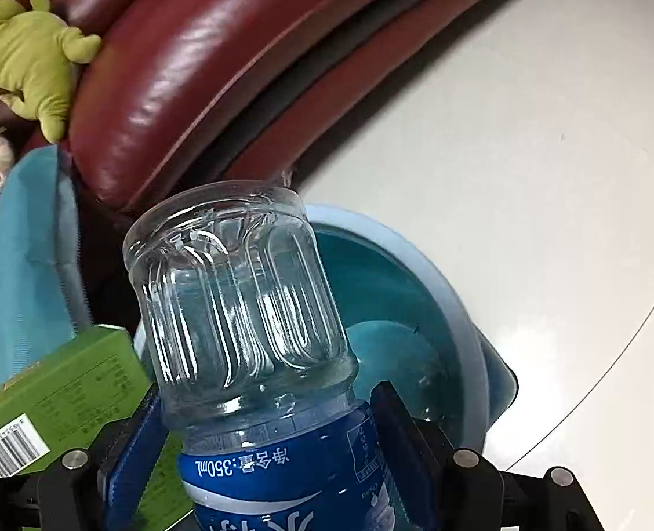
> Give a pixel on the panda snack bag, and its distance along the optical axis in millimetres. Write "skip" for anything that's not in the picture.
skip
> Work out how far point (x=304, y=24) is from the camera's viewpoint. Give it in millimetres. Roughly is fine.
411
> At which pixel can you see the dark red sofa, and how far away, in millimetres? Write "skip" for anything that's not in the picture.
(x=220, y=42), 383 millimetres
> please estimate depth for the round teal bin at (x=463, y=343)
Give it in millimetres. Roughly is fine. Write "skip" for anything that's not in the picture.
146
